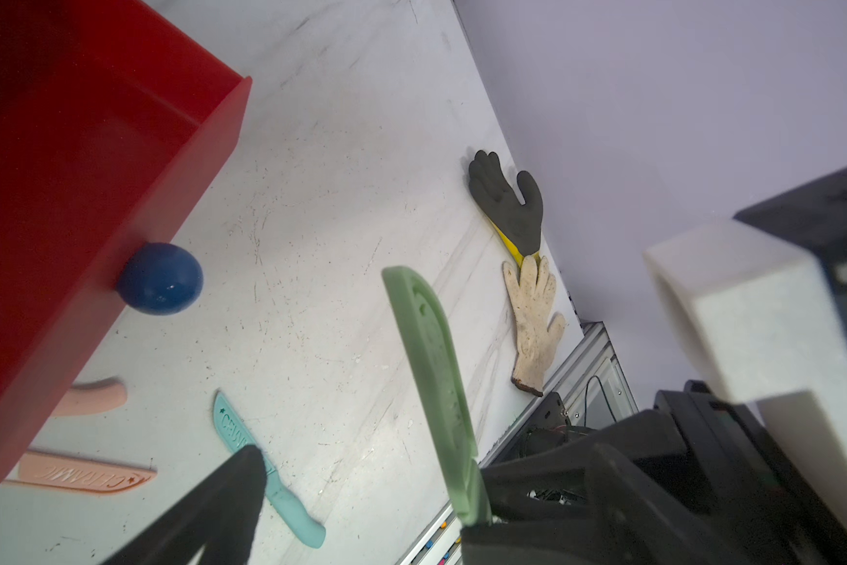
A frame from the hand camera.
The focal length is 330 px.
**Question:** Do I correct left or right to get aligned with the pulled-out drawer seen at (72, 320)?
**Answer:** Left, as far as I can tell.

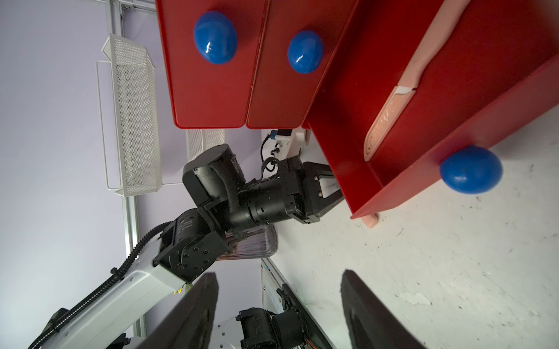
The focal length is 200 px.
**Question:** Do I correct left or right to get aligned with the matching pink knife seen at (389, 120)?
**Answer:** Right, as far as I can tell.

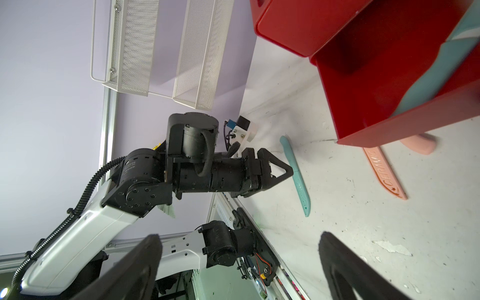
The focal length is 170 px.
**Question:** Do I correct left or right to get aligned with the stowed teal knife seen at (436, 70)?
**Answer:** Right, as far as I can tell.

